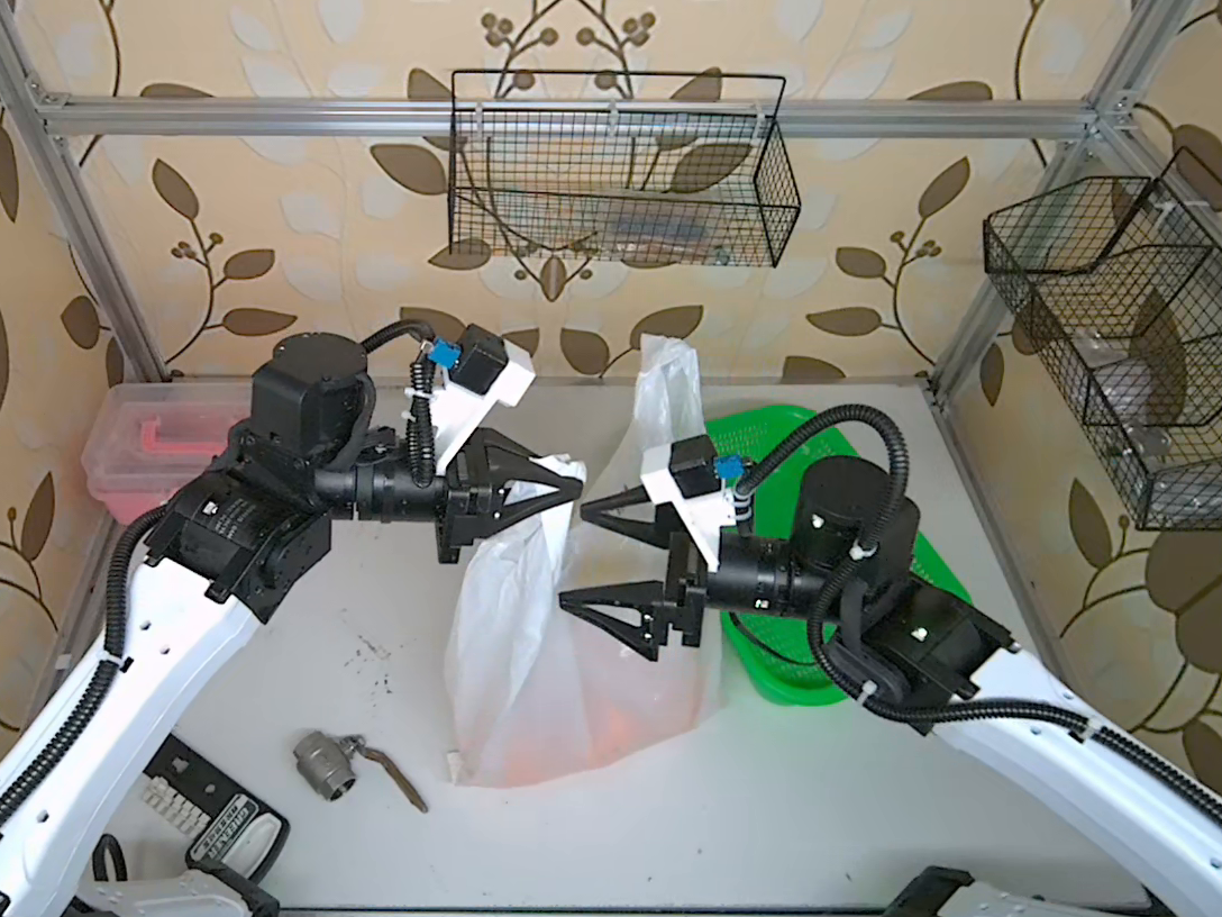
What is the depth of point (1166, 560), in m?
0.874
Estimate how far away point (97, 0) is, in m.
0.869
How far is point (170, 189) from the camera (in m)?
1.026
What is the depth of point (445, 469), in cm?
53.8
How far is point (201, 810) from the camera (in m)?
0.831
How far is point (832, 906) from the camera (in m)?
0.788
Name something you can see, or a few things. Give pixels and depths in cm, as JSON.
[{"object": "side black wire basket", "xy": [1219, 382], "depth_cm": 74.6}]
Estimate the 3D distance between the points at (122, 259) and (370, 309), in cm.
33.3
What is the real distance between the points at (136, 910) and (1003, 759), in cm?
53.6
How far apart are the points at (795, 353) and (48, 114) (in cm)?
102.5
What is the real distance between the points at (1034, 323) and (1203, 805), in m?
0.539
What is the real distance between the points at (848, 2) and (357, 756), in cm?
94.3
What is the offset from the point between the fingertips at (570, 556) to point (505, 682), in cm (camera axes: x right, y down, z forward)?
-4.8, 10.9, 5.0
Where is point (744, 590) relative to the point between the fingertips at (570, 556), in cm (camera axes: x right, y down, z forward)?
11.6, 1.7, -5.7
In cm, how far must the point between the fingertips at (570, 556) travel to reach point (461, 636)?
13.5
